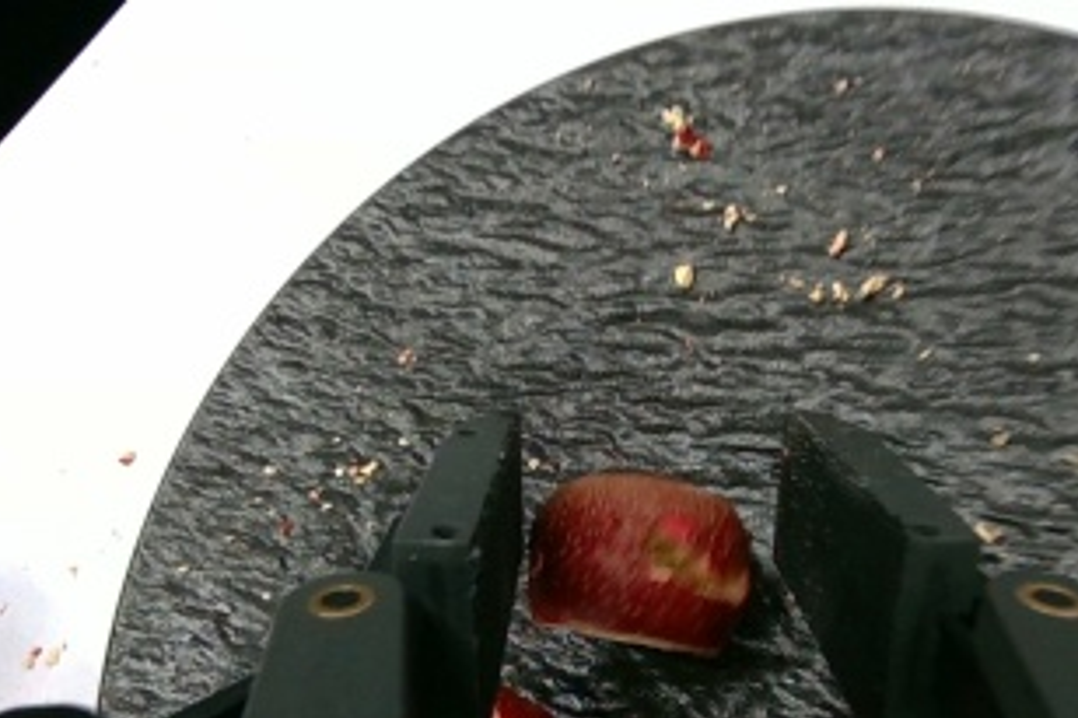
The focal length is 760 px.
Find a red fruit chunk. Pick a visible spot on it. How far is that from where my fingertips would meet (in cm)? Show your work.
Where the fingertips would meet: pixel (653, 464), depth ≈ 11.2 cm
Red fruit chunk: pixel (638, 548), depth ≈ 8.6 cm
Forward = object depth - fingertip depth = 8.6 - 11.2 = -2.6 cm
Right of the fingertips ≈ -0.4 cm
Down from the fingertips ≈ 0.8 cm
Total distance = √(forward² + right² + down²) = √((-2.6)² + (-0.4)² + 0.8²) = 2.7 cm
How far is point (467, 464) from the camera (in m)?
0.082
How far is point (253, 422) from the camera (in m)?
0.164
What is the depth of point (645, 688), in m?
0.114
